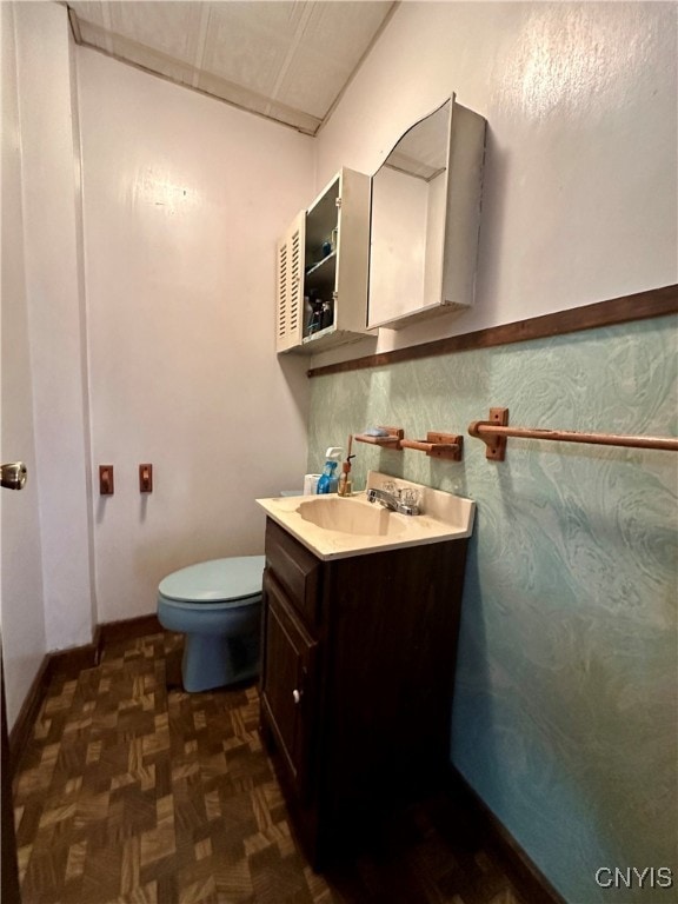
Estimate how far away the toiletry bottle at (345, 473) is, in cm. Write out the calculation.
Edge pixels: (348, 455), (343, 496)
True size ≈ 15.9 cm
Size in pixels = √((348 − 343)² + (496 − 455)²) = 41 px
Focal length ≈ 360 px
Depth = focal length × true size / size in pixels = 360 × 15.9 / 41 = 139.6 cm
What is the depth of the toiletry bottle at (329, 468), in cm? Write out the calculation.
Edge pixels: (331, 446), (326, 494)
True size ≈ 19.8 cm
Size in pixels = √((331 − 326)² + (494 − 446)²) = 48 px
Depth = focal length × true size / size in pixels = 360 × 19.8 / 48 = 148.5 cm
